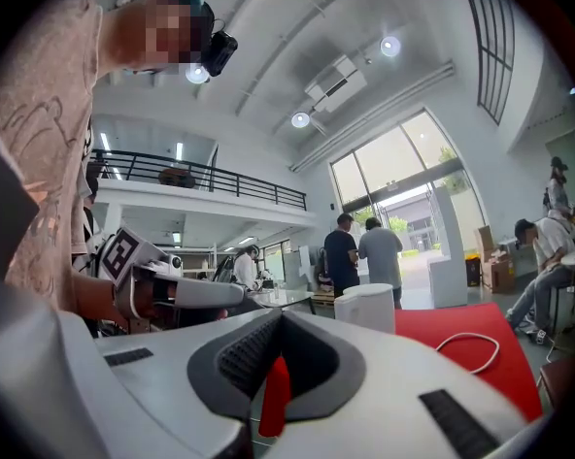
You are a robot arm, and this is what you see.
Based on this photo, what's the distance between the point at x=314, y=236 and the point at x=214, y=163 in meters? No need to be exact. Just the number.
3.5
Tell me the distance from the camera to the point at x=191, y=182. Answer in meters. No need to be exact. Just the number.
2.7
Need the farther of the point at x=303, y=172 and the point at x=151, y=206 from the camera.
point at x=303, y=172
Which is farther from the spot the photo was taken from, the point at x=214, y=163 or the point at x=313, y=181?
point at x=313, y=181
If I'm looking through this camera, how far away is the point at x=314, y=236 in meters? No need to be exact. Just the number.
4.3
